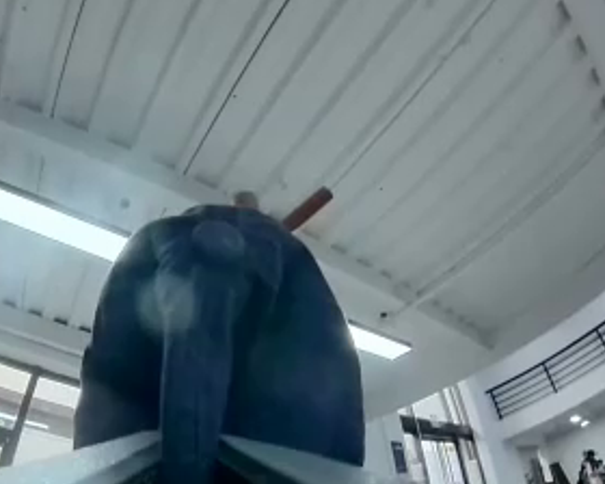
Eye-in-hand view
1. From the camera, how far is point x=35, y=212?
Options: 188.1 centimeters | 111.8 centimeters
111.8 centimeters
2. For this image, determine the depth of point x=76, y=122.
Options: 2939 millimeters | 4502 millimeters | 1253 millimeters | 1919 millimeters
1253 millimeters
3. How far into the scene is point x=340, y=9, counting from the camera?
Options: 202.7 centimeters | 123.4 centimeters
123.4 centimeters
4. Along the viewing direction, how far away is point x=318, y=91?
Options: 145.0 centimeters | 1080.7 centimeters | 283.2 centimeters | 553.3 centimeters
145.0 centimeters
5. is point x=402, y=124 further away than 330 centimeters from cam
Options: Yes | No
No
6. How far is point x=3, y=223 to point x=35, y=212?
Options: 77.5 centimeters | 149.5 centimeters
77.5 centimeters
